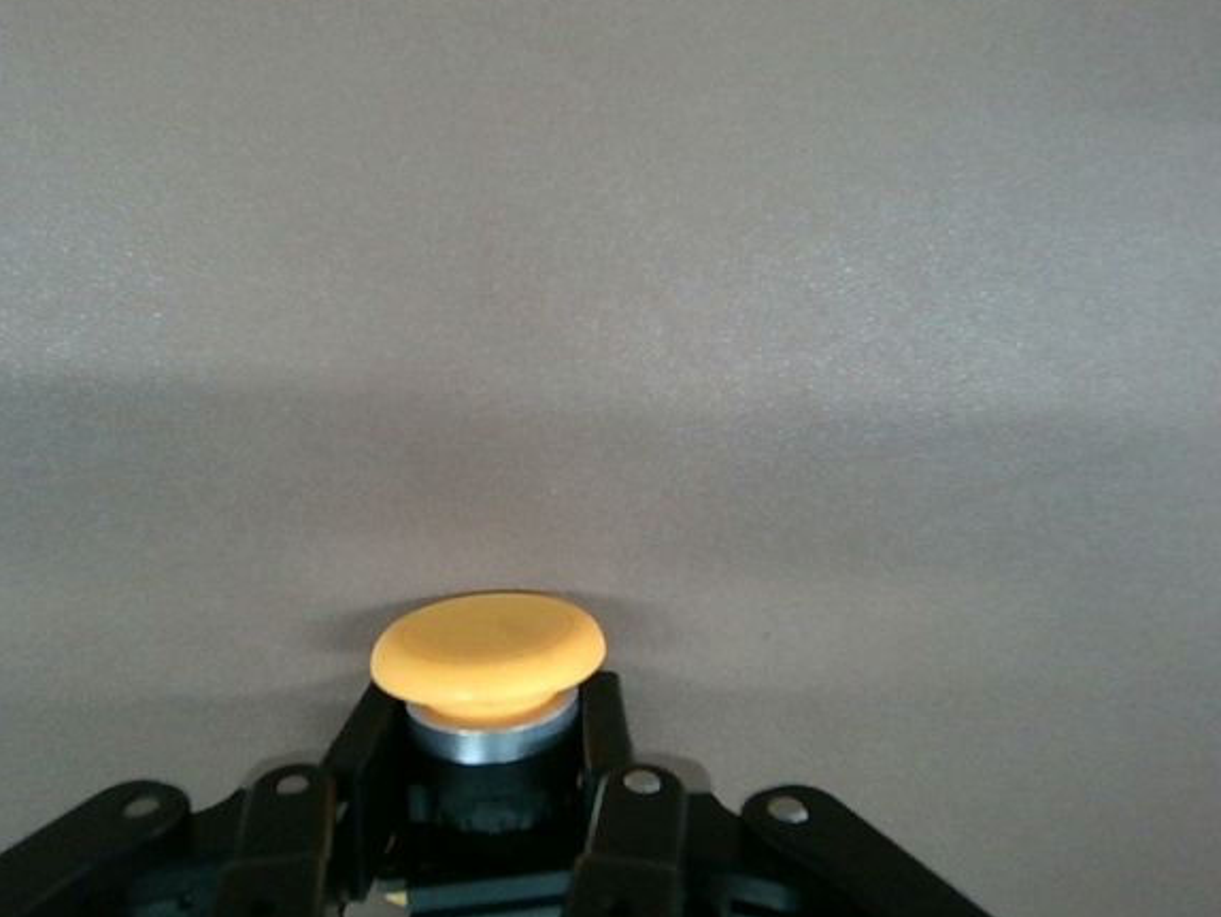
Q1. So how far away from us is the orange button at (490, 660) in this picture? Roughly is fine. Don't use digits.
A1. Five inches

